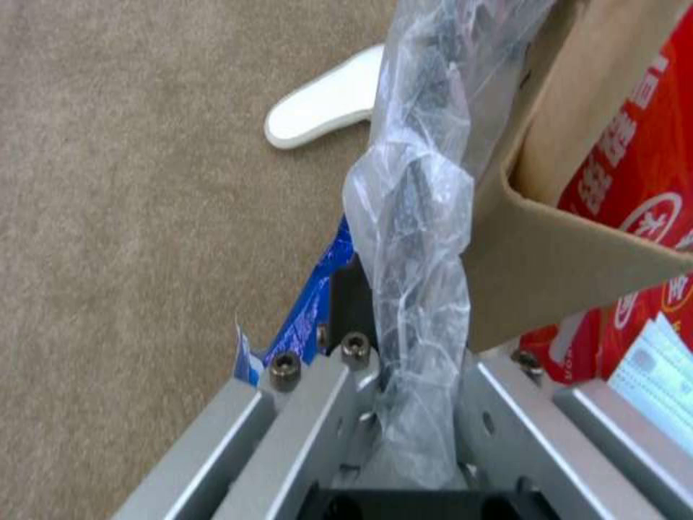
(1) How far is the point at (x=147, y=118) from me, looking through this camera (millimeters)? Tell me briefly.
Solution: The point at (x=147, y=118) sits 478 mm from the camera.
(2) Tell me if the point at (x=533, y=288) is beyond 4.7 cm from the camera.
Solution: Yes.
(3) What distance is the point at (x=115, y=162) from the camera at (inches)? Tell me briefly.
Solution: Measured from the camera, the point at (x=115, y=162) is 17.8 in away.
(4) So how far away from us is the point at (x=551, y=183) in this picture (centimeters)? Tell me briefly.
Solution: The distance between the lens and the point at (x=551, y=183) is 9.9 cm.
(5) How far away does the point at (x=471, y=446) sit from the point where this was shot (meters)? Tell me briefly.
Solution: The range from the camera to the point at (x=471, y=446) is 0.092 m.
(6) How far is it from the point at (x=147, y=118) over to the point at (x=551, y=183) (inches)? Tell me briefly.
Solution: Going straight from the point at (x=147, y=118) to the point at (x=551, y=183) covers 20.4 in.
